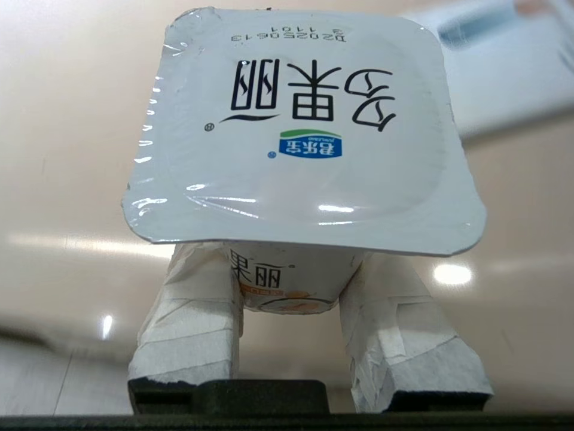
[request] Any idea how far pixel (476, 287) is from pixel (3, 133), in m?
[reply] 0.310
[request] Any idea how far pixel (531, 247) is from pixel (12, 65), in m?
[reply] 0.373
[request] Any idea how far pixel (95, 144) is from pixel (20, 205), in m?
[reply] 0.060
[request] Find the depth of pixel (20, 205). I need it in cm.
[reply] 23.1
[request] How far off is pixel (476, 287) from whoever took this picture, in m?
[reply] 0.183
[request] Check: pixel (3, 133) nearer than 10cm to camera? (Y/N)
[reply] N
